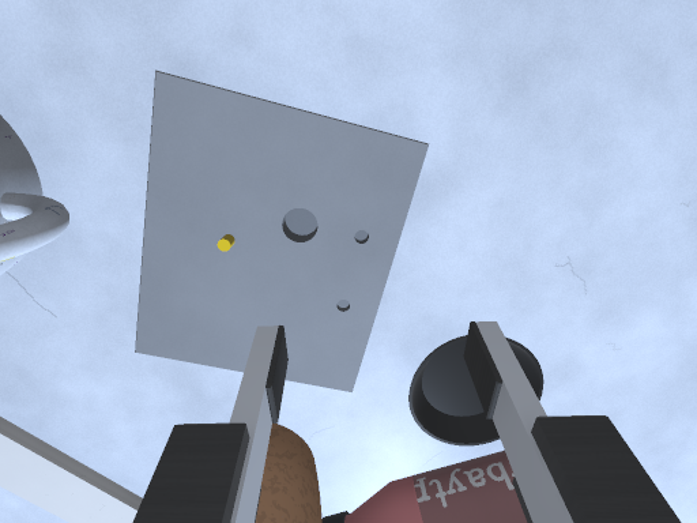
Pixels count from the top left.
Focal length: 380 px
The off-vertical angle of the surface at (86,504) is 90°.
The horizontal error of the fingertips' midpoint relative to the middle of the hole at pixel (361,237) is 1.1 in.
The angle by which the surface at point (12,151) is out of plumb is 10°.
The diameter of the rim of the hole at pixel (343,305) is 0.2 in.
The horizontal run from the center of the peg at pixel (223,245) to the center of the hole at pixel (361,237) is 2.1 in.
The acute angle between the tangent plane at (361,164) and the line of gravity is 90°.
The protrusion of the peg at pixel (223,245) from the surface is 0.3 in.
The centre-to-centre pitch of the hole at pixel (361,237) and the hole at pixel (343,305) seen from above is 1.3 in.
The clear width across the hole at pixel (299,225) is 0.6 in.
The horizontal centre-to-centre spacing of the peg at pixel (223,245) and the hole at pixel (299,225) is 1.2 in.
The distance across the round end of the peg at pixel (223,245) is 0.2 in.
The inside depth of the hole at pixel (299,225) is 0.4 in.
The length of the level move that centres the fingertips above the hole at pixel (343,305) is 0.4 in.
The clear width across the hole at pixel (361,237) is 0.2 in.
